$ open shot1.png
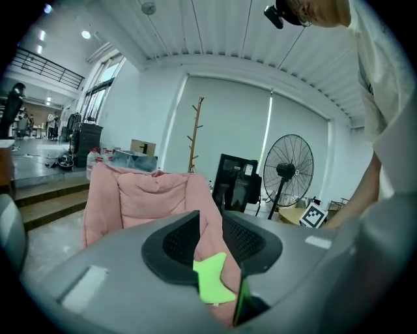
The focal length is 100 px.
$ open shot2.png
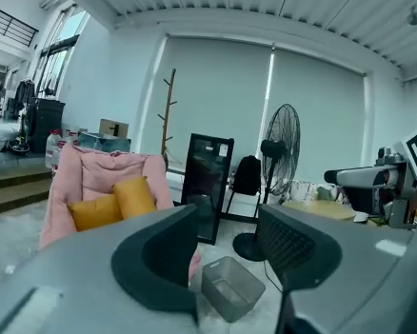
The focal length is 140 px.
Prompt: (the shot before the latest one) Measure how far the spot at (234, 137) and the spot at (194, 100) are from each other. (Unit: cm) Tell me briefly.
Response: ~101 centimeters

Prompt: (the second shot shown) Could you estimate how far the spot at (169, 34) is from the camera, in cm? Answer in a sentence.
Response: The camera is 169 centimeters from the spot at (169, 34).

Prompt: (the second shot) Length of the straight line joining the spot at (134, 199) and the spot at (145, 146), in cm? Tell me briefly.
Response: roughly 163 centimeters

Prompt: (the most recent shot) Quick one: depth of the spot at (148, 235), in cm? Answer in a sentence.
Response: The spot at (148, 235) sits about 7 centimeters away.

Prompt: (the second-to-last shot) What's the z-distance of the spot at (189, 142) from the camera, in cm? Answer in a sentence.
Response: It's roughly 169 centimeters from the lens.

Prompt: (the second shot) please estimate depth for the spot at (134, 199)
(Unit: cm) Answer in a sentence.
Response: That's 65 centimeters.

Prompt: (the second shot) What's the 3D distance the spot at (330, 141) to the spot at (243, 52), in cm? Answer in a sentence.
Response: They're about 185 centimeters apart.

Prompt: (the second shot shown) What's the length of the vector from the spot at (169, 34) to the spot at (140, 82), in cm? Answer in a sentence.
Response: That's roughly 97 centimeters.

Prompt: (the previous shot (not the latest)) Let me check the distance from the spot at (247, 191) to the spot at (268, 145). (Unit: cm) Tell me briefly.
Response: Best guess: 113 centimeters.

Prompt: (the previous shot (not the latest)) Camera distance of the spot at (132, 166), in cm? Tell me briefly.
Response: Around 105 centimeters.

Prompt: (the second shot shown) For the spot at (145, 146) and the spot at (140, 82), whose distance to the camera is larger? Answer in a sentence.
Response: The spot at (145, 146) lies farther out.

